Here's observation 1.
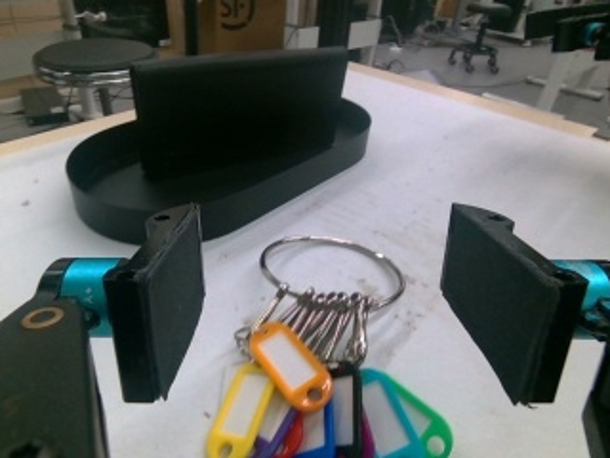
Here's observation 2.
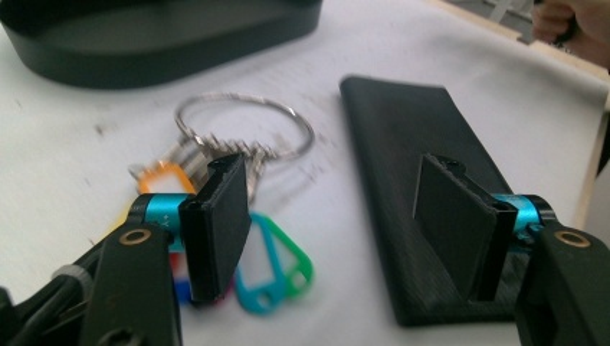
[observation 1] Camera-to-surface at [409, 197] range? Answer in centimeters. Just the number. 35.4
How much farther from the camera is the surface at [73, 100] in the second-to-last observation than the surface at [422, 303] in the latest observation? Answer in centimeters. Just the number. 180.1
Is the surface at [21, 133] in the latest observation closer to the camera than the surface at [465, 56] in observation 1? yes
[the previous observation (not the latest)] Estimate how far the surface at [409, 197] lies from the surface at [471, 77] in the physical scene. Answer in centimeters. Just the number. 317.7
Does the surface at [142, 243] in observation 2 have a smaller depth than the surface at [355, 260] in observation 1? yes
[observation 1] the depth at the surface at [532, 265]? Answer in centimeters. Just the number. 7.7
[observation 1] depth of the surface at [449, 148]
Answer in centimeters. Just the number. 44.6
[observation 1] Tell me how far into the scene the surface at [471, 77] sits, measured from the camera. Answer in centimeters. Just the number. 310.4
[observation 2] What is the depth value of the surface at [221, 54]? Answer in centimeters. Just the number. 25.7
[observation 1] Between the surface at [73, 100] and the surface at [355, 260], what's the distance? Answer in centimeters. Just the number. 212.9
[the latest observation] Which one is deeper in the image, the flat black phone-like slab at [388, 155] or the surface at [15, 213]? flat black phone-like slab at [388, 155]
